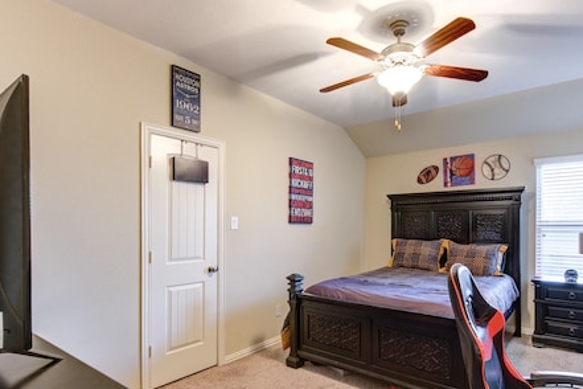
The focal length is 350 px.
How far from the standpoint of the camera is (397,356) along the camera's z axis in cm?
244

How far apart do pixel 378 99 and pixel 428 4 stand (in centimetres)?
168

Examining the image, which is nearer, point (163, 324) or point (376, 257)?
point (163, 324)

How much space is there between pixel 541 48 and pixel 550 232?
2175 mm

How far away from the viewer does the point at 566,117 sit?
11.8ft

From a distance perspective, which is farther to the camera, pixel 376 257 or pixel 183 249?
pixel 376 257

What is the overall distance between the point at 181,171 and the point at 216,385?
1755mm

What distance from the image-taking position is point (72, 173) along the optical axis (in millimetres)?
2491

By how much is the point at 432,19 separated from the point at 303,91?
158 centimetres

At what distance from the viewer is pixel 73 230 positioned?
246cm

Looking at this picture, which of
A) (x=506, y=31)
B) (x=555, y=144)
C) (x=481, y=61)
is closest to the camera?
(x=506, y=31)

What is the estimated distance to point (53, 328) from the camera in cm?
231

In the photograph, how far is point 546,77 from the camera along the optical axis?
313cm

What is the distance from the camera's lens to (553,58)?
281cm

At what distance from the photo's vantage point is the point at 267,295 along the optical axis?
12.0 feet

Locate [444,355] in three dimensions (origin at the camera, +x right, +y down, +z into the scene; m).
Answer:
(1.06, 1.11, 2.21)

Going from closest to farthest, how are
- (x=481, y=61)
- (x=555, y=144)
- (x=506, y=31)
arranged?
(x=506, y=31), (x=481, y=61), (x=555, y=144)

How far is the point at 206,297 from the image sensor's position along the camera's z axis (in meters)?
3.14

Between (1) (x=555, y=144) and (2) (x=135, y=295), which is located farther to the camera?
(1) (x=555, y=144)

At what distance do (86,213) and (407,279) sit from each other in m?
2.82

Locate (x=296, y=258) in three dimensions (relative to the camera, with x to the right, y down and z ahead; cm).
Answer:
(8, 76, 405)

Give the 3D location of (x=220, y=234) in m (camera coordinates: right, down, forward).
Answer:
(-0.64, 0.39, 3.28)

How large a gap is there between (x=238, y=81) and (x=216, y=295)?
6.69 ft
